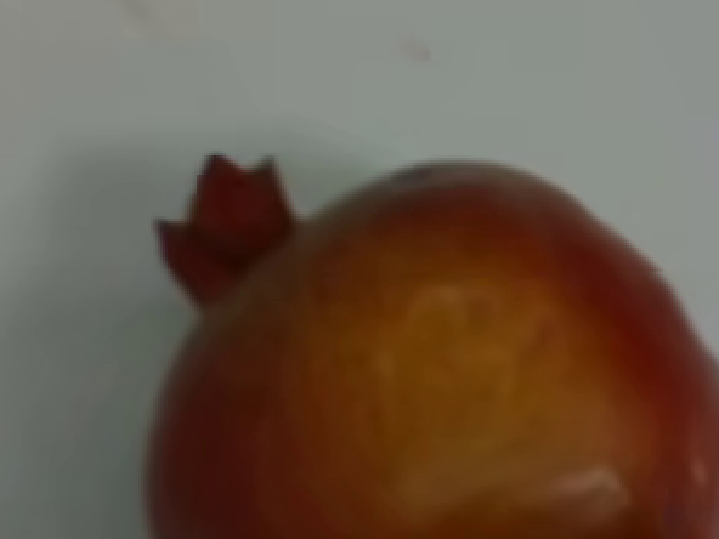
> Please tell me whether pixel column 649, row 530 or pixel column 161, row 362 is farther from the camera.
1. pixel column 161, row 362
2. pixel column 649, row 530
1
> Estimate, in the real 3D scene, the distance from pixel column 27, row 88 to pixel column 64, row 83. Give it in centimeters.
0.5 cm
> Would pixel column 27, row 88 be farther from the viewpoint than pixel column 212, row 501?
1. No
2. Yes
2
> Depth estimate for pixel column 23, row 30, please.
1. 22.8 cm
2. 13.5 cm
1
> How far from the camera would you say pixel column 64, row 83 is?
1. 13.2 cm
2. 22.5 cm
3. 38.5 cm
2
> How far does the camera sit from pixel column 341, row 377?
1. 32.4 cm
2. 15.3 cm
3. 68.9 cm
4. 146.4 cm
2
> Quick check: how far is pixel column 23, row 30 from pixel column 212, row 501?
1. 10.0 cm
2. 43.6 cm
3. 20.9 cm
1
